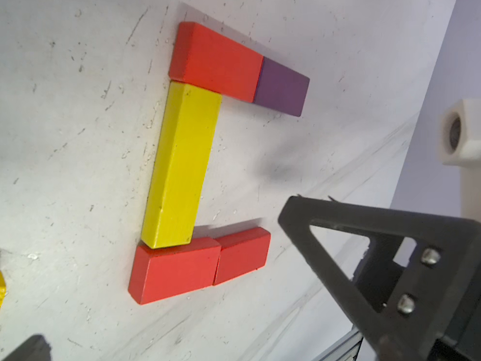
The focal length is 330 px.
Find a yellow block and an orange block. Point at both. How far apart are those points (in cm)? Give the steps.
Yellow block: at (190, 117), depth ≈ 18.2 cm
Orange block: at (213, 64), depth ≈ 18.3 cm
Offset in the image plane ≈ 3.0 cm
Depth offset = 18.3 - 18.2 = 0.1 cm
Straight-line distance = sqrt(offset in the image plane^2 + depth offset^2) = sqrt(3.0^2 + 0.1^2) = 3.0 cm
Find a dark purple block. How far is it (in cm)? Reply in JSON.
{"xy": [281, 84], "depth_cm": 23.0}
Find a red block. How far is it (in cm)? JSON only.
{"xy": [174, 271], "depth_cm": 20.5}
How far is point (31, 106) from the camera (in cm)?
14.0
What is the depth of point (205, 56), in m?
0.177
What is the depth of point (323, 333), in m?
0.479
